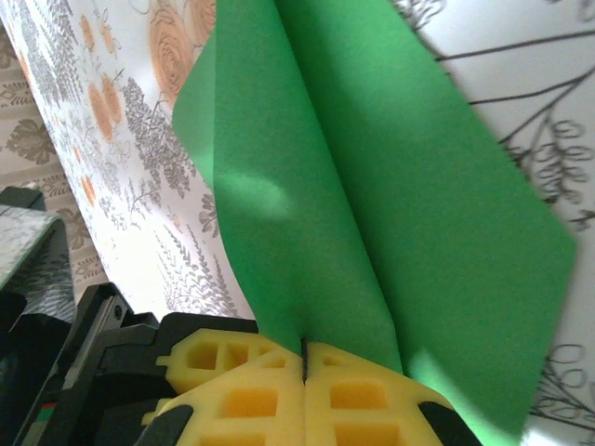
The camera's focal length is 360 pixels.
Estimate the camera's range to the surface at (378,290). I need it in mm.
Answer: Close to 88 millimetres.
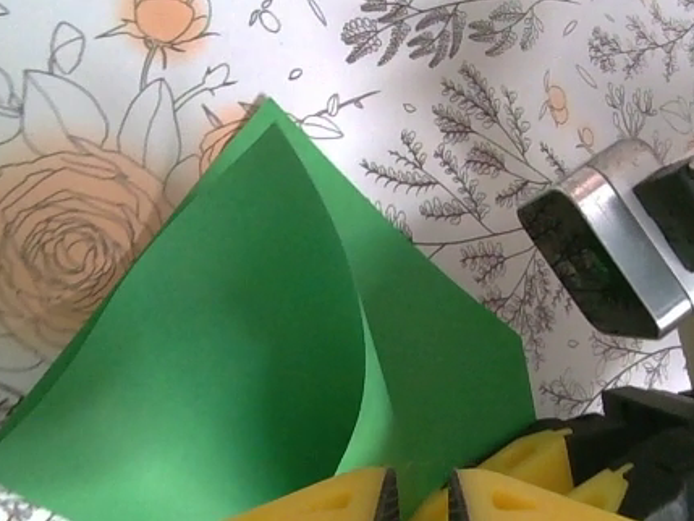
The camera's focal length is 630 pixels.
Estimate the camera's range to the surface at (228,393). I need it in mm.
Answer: Close to 131 millimetres.
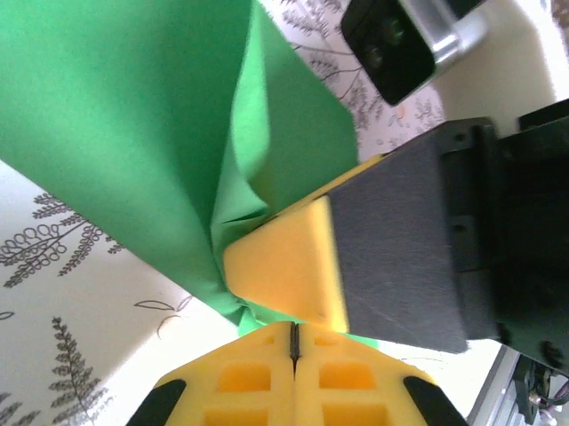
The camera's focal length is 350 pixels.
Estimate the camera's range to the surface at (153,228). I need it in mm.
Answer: Close to 100 millimetres.
